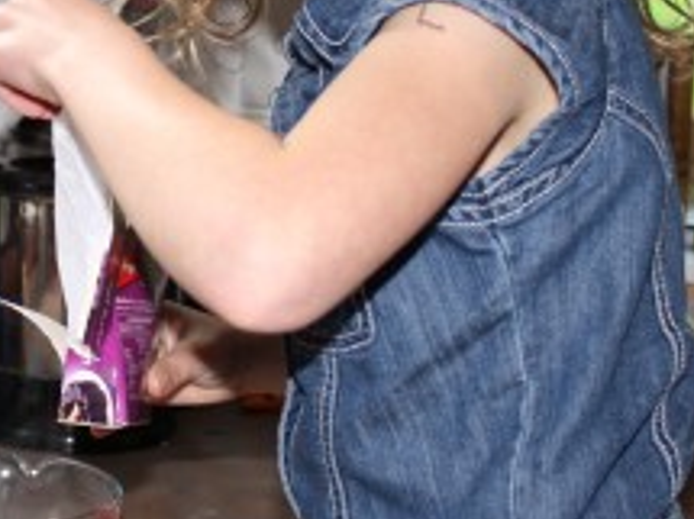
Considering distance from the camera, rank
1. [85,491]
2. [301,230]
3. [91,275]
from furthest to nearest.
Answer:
[85,491] → [91,275] → [301,230]

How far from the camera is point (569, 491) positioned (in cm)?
112

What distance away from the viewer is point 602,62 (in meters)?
1.08

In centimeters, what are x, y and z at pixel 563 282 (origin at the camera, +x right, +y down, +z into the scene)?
(11, 1, 111)

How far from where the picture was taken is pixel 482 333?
1.11 meters

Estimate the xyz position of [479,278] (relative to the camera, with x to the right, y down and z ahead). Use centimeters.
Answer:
(6, 1, 110)

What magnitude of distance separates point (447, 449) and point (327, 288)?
0.19 m

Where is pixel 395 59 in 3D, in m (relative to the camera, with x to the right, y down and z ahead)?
(0.02, -0.09, 1.00)

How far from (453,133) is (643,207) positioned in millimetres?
177

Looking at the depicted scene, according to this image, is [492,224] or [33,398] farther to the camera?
[33,398]

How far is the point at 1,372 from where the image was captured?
1.94 m

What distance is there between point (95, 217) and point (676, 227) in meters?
0.31

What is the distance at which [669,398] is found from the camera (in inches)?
47.5

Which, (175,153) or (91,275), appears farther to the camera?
(91,275)

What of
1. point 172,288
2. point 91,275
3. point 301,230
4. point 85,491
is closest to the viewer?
point 301,230

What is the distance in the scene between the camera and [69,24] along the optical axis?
1012 millimetres

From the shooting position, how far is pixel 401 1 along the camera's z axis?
1.03m

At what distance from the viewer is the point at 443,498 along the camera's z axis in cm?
113

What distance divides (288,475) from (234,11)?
114 cm

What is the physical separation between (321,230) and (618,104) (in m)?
0.24

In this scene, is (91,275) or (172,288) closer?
(91,275)

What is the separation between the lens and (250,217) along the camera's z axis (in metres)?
0.94

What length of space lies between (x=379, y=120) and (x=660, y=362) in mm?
286
